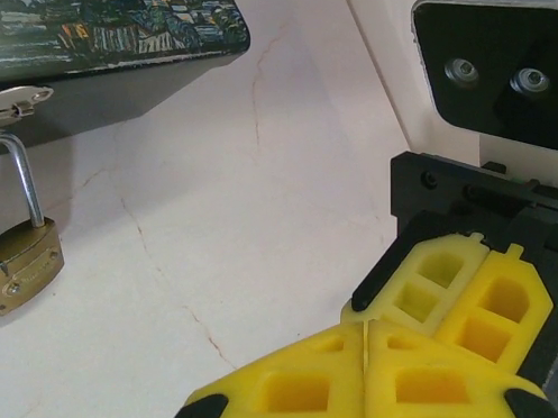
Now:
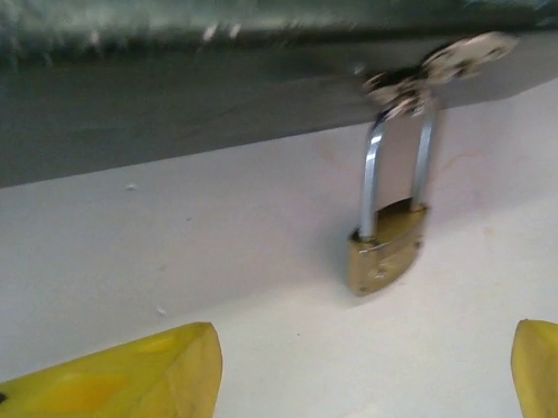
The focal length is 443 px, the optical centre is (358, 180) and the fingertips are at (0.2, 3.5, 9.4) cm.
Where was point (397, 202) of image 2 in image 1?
[20, 223]
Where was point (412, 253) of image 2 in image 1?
[49, 263]
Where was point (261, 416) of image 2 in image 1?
out of view
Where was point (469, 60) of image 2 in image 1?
[22, 102]
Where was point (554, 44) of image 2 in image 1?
[110, 81]
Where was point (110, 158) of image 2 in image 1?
out of view
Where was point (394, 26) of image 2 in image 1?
out of view
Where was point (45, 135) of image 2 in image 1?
out of view
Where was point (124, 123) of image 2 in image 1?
out of view
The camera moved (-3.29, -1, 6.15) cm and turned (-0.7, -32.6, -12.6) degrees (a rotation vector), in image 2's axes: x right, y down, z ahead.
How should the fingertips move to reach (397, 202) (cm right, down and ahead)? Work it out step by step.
Same point in image 1: (20, 223)
Lens distortion: small
Without the rotation = (20, 223) rotated by (0.7, 32.6, 12.6) degrees = (319, 174)
Shift in x = 319 - 397 = -78 px
Pixels from centre = 319 - 358 = -39 px
Depth = (focal length × move right - pixels from centre × move ahead) / shift = (443 × (-3.29) - (-39) × 6.15) / (-78) = (-1457.47 - (-239.85)) / (-78) = -1217.62 / (-78) = 15.6 cm
Right of the camera = (x - centre x) × depth / focal length = (397 - 358) × 15.6 / 443 = 1.4 cm
Down from the camera = (y - centre y) × depth / focal length = (202 - 180) × 15.6 / 443 = 0.8 cm
From the fingertips = (right, down, depth) - fingertips = (1.4, 0.8, 15.6) - (0.2, 3.5, 9.4) = (1.2, -2.7, 6.2) cm
Would the fingertips close on that exact spot? no
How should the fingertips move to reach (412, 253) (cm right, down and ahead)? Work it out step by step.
Same point in image 1: (49, 263)
Lens distortion: small
Without the rotation = (49, 263) rotated by (0.7, 32.6, 12.6) degrees = (331, 211)
Shift in x = 331 - 412 = -81 px
Pixels from centre = 331 - 358 = -27 px
Depth = (focal length × move right - pixels from centre × move ahead) / shift = (443 × (-3.29) - (-27) × 6.15) / (-81) = (-1457.47 - (-166.05)) / (-81) = -1291.42 / (-81) = 15.9 cm
Right of the camera = (x - centre x) × depth / focal length = (412 - 358) × 15.9 / 443 = 1.9 cm
Down from the camera = (y - centre y) × depth / focal length = (253 - 180) × 15.9 / 443 = 2.6 cm
From the fingertips = (right, down, depth) - fingertips = (1.9, 2.6, 15.9) - (0.2, 3.5, 9.4) = (1.7, -0.9, 6.5) cm
Would the fingertips close on that exact spot? no
